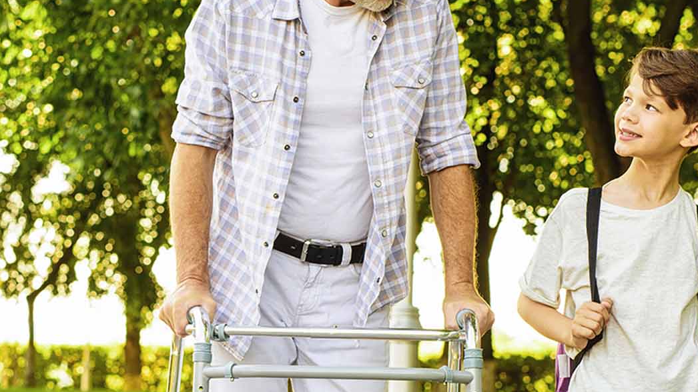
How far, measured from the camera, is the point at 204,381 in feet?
12.5

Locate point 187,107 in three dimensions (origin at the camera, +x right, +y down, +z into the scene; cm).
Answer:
(-40, -22, 417)

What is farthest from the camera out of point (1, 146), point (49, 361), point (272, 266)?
point (49, 361)

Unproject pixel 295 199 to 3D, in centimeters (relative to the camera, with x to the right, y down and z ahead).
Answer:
(-13, 1, 417)

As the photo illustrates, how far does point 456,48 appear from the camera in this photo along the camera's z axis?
4414 mm

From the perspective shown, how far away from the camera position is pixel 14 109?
20.5 metres

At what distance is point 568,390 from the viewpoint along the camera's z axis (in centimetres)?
437

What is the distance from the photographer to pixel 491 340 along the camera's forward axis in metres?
21.0

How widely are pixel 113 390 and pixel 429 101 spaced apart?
4015 cm

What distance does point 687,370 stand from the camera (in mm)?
4171

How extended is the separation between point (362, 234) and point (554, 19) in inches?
625

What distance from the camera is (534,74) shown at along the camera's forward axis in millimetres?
21279

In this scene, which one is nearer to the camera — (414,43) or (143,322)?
(414,43)

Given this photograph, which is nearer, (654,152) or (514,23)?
(654,152)

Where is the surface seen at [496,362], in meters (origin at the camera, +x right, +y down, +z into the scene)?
(2.72, 3.06, 30.42)

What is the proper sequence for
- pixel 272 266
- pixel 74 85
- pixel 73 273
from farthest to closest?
pixel 73 273 → pixel 74 85 → pixel 272 266

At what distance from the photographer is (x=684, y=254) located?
4.24 metres

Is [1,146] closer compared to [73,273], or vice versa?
[1,146]

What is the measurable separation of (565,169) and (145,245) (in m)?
13.0

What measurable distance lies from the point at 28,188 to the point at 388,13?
29.9 metres

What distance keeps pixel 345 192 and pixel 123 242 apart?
3008 cm

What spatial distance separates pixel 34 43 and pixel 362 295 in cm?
1440

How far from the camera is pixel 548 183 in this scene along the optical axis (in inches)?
924
